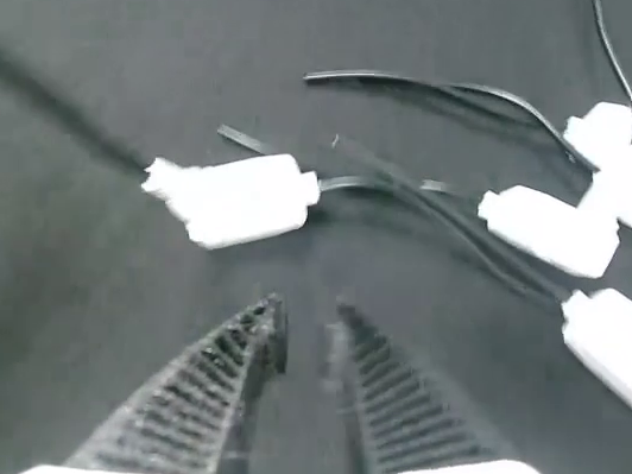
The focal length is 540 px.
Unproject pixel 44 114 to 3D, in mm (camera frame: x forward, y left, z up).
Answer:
(261, 129, 58)

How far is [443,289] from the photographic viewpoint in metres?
0.24

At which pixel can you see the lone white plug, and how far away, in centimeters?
(235, 198), 23.5 centimeters

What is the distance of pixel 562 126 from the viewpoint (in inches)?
10.34

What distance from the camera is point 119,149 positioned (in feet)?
0.85

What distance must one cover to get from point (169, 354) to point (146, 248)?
0.160 ft

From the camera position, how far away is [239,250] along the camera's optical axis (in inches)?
9.74

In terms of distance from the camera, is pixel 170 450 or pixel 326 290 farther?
pixel 326 290

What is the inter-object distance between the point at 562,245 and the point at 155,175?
0.602ft

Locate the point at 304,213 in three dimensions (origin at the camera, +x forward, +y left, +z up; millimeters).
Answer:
(238, 5, 11)

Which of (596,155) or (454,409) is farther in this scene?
(596,155)

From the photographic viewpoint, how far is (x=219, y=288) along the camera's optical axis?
0.24 m

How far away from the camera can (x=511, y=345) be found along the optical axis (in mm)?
239

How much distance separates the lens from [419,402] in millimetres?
94

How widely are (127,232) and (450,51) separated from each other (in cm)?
18.0

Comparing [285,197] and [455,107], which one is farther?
[455,107]

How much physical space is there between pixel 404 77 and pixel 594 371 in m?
0.16

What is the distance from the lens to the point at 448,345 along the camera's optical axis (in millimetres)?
239
